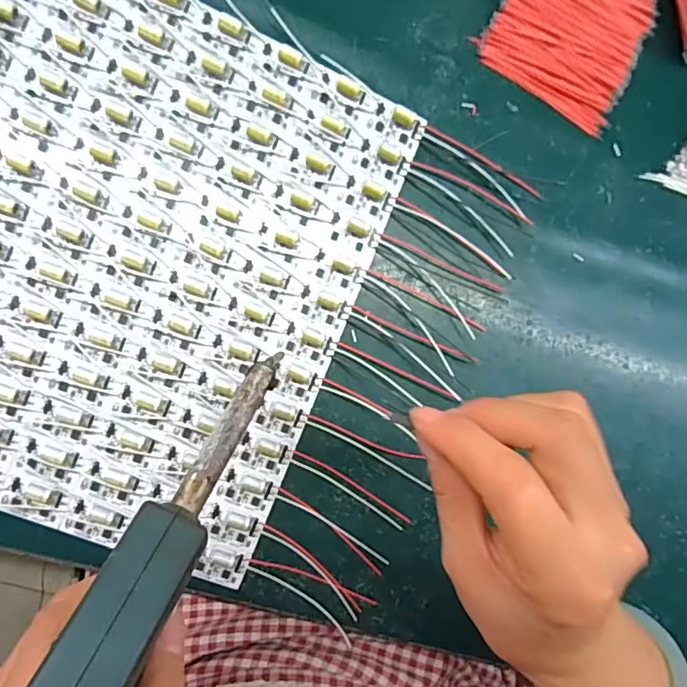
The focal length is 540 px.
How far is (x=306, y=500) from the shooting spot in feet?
0.989

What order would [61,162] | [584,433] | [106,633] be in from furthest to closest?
[61,162]
[584,433]
[106,633]

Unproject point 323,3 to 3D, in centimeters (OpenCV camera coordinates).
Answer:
(-1.3, -18.3, 31.2)

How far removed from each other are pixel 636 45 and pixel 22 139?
346mm

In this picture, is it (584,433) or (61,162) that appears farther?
(61,162)

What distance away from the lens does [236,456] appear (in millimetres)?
295

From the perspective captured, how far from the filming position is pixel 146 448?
0.284 metres

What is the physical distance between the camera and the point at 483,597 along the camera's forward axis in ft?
0.703

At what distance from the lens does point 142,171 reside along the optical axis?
0.289 meters

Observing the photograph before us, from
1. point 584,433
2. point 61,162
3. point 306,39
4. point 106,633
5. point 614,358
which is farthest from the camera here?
point 614,358

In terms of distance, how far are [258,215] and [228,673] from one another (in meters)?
0.287

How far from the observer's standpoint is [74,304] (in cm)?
27.9

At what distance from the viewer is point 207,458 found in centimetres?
21.3

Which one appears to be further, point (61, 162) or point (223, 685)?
point (223, 685)

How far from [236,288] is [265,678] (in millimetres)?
248

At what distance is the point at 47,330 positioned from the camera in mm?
275

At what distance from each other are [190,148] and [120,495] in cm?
19.1

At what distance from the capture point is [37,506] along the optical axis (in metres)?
0.270

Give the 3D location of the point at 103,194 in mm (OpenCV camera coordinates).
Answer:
(-128, -77, 282)

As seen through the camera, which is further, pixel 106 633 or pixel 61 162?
pixel 61 162

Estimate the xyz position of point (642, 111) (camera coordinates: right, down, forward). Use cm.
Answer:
(17.8, -13.7, 35.3)

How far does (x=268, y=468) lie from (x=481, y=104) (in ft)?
0.802

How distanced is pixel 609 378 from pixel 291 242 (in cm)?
21.3
